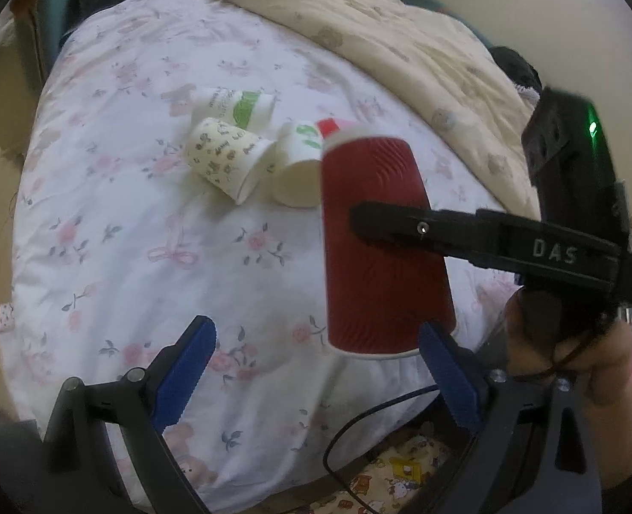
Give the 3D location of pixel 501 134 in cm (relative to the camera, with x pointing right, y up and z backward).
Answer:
(50.6, 32.7, -52.4)

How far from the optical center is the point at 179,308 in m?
0.196

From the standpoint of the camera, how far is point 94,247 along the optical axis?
0.173m

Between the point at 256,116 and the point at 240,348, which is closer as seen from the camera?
the point at 240,348

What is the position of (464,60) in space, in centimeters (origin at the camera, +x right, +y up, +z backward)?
(44.9, 58.3, -52.8)

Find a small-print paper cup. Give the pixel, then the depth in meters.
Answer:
[225,157], 0.204 meters

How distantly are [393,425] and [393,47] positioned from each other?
2.180 feet

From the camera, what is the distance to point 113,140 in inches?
8.17

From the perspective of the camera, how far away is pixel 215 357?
0.193 m

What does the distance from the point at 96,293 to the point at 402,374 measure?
0.304 meters

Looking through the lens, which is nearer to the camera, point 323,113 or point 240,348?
point 240,348

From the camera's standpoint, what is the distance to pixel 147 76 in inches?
9.74

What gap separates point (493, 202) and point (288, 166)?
0.439 meters

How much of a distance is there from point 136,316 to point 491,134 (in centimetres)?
70.2

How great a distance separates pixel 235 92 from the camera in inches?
9.08

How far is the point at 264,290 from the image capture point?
0.237 m

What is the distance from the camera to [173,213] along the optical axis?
0.727ft

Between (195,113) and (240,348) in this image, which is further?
(195,113)

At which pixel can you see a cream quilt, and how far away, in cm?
(379, 29), 43.6 cm
